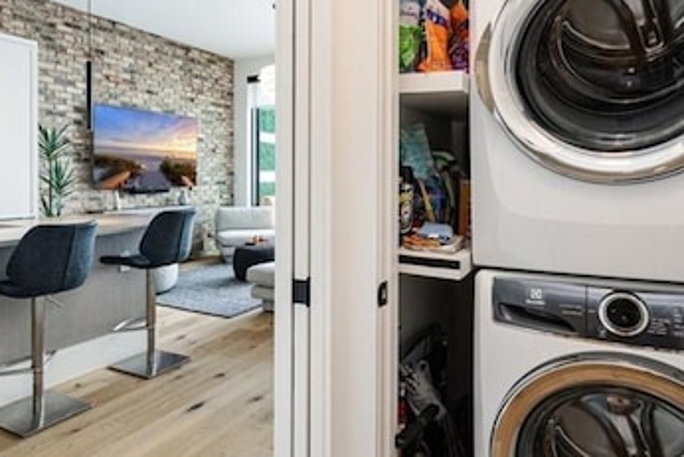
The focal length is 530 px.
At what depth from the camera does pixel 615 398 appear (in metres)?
1.23

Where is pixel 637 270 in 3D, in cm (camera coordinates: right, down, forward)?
(62, 8, 116)

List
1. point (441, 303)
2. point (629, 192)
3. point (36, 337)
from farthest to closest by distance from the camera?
point (36, 337)
point (441, 303)
point (629, 192)

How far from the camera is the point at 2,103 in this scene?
4261 millimetres

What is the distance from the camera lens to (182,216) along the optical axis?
3.19m

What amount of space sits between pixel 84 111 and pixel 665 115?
233 inches

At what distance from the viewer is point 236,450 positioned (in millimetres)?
2380

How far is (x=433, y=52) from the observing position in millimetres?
1369

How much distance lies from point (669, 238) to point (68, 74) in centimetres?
593

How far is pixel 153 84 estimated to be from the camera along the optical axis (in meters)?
6.57

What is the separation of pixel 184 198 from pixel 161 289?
2.96 meters

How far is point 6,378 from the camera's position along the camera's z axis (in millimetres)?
2803

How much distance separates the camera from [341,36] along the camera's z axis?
114 centimetres

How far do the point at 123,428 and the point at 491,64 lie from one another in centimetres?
232

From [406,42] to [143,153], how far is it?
18.7 ft

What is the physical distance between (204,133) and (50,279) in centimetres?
525

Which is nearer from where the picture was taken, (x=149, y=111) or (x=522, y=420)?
(x=522, y=420)

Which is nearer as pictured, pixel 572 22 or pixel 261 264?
pixel 572 22

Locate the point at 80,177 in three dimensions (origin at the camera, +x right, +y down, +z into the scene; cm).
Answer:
(-288, -58, 572)

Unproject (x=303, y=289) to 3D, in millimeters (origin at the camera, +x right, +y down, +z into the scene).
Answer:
(-87, 128, 1171)

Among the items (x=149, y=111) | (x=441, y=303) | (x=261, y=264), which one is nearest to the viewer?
(x=441, y=303)

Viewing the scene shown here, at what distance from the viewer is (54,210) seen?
5409mm

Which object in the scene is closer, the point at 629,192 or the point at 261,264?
the point at 629,192
